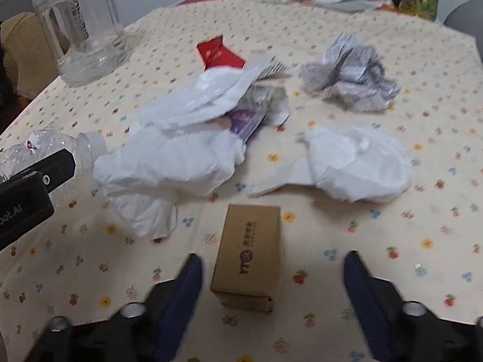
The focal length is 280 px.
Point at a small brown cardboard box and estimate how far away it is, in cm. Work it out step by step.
Pixel: (248, 266)
Edge pixels: (218, 251), (280, 261)
Apparent size = sqrt((280 - 218)^2 + (261 - 251)^2) = 63 px
Real size ≈ 2.8 cm
Distance from the camera = focal length * real size / apparent size = 280 * 2.8 / 63 = 12.4 cm
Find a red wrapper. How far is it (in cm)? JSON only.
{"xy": [215, 55], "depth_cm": 28.0}
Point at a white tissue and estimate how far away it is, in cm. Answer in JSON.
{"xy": [355, 163], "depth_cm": 14.1}
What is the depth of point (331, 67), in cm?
20.1
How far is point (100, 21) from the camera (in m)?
0.271
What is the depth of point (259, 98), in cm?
18.9
